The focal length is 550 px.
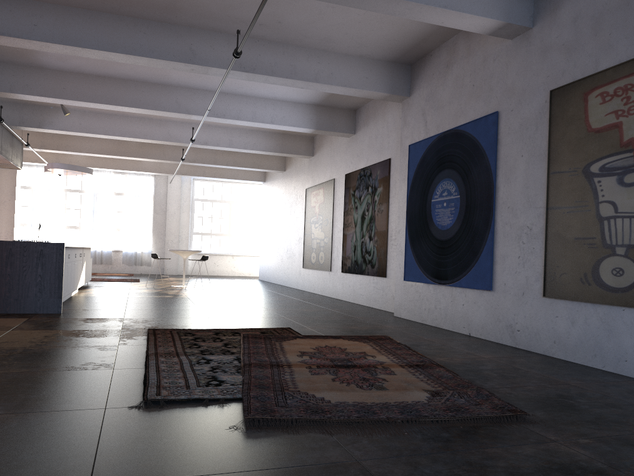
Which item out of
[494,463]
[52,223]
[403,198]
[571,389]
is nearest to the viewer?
[494,463]

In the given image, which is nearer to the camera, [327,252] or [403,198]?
[403,198]

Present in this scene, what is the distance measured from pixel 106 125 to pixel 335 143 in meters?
5.22

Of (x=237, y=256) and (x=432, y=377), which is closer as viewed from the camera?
(x=432, y=377)

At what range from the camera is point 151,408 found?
321 centimetres

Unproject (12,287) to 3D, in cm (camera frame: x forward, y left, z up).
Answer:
(750, 403, -66)

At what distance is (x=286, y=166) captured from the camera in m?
17.0

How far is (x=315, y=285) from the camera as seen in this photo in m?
13.6

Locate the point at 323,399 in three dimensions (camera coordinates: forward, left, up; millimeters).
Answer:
(3395, -40, -997)

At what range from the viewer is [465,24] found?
596 cm

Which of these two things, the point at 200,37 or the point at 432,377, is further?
the point at 200,37

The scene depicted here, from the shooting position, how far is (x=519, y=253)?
5.98 meters

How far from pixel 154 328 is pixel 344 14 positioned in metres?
4.50

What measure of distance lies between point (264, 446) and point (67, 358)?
2656 millimetres

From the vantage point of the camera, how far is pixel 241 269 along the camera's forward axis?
22.4 m

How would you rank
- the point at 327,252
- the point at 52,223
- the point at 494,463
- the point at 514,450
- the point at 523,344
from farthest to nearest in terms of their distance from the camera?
the point at 52,223 > the point at 327,252 > the point at 523,344 > the point at 514,450 > the point at 494,463

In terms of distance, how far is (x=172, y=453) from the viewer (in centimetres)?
250

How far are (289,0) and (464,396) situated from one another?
519cm

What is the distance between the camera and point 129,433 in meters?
2.76

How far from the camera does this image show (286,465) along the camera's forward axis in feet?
7.83

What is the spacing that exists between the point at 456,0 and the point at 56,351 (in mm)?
5086

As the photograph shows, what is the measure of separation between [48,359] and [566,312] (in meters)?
4.63

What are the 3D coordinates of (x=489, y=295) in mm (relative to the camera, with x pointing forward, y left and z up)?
(6445, -2037, -675)
